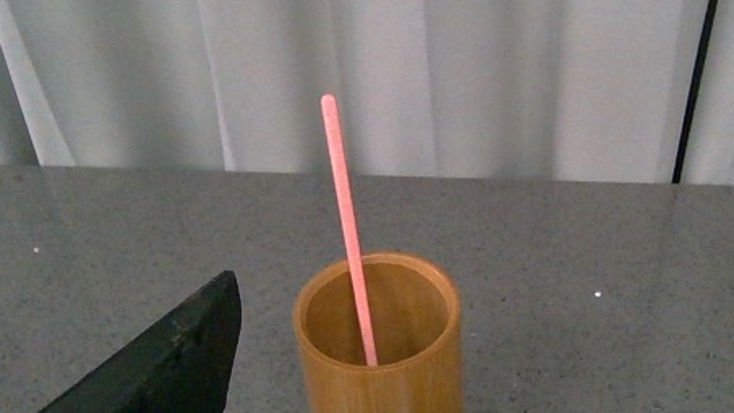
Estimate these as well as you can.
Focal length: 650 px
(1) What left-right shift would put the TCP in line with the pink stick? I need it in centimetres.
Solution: Left: 5.6 cm
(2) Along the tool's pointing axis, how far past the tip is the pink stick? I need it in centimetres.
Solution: 19.5 cm
